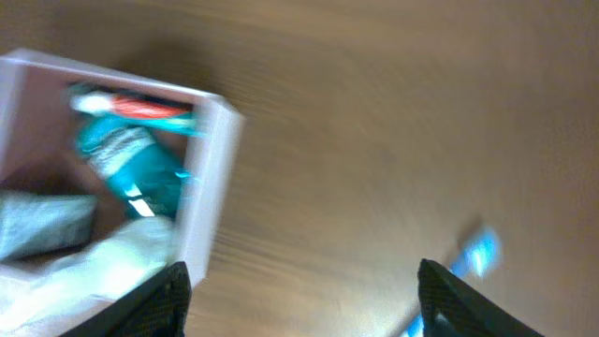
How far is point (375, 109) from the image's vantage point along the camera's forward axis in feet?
1.103

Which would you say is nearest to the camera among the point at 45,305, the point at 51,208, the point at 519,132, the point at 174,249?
the point at 45,305

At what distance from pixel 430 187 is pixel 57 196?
0.424 metres

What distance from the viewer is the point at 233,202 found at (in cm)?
34.5

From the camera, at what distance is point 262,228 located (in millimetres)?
343

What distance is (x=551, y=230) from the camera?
0.320 meters

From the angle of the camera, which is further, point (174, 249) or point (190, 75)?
point (190, 75)

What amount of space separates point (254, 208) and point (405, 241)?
0.563 feet

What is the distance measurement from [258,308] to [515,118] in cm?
35.1

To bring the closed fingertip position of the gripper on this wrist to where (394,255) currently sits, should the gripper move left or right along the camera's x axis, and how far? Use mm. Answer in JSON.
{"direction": "right", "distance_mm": 107}

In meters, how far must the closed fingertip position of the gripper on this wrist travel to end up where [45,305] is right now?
0.189

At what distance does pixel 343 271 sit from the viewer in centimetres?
33.6

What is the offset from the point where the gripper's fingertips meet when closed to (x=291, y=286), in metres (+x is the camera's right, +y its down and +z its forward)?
(-0.006, 0.099, 0.244)

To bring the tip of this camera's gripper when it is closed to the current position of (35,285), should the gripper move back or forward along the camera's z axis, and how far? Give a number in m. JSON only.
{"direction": "forward", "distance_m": 0.093}

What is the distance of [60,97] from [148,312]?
1.176ft

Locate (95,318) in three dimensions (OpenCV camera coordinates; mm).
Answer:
(-42, 32, 63)

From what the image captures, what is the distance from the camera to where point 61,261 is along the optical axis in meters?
0.197

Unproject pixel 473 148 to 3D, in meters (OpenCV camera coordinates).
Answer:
(0.192, -0.021, 0.328)

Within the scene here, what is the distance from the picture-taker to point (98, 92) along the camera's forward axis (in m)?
0.302

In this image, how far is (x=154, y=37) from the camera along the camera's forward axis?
0.356m

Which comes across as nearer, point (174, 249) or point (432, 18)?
point (174, 249)

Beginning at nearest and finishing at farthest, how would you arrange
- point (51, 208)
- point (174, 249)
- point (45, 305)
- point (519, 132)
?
1. point (45, 305)
2. point (174, 249)
3. point (51, 208)
4. point (519, 132)

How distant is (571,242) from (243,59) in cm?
40.8

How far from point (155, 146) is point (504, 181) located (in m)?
0.377

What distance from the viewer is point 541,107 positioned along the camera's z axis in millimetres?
323

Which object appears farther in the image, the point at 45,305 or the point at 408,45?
the point at 408,45

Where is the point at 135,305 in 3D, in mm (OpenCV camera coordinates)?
(-36, 31, 67)
